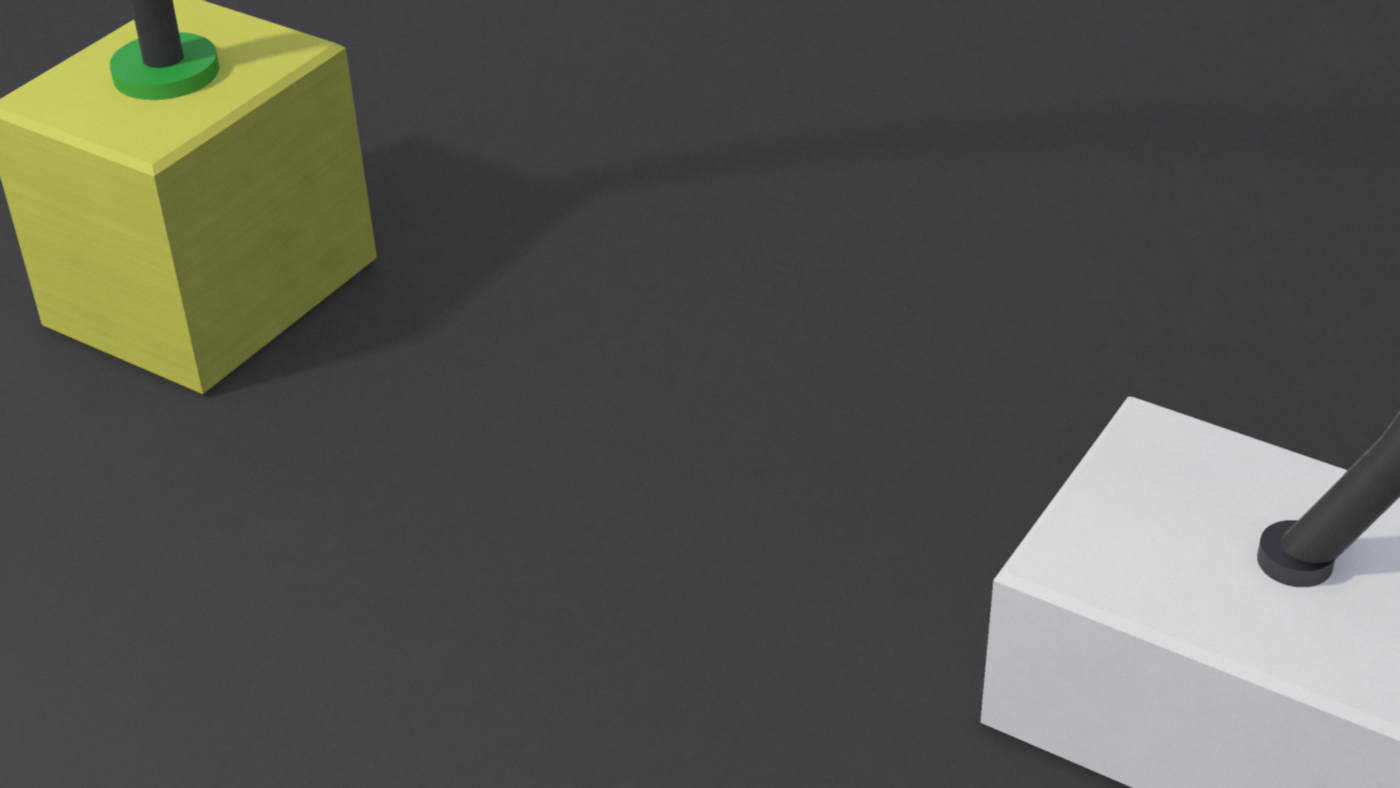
* **lens-to-pixel 359,557 distance:** 0.541 metres
* **camera range to pixel 1329,566:** 0.452 metres
* **pixel 858,31 depth value:** 0.753 metres
* **estimated depth of pixel 1165,390:** 0.587 metres
* **range pixel 300,99 to pixel 858,31:** 0.243 metres
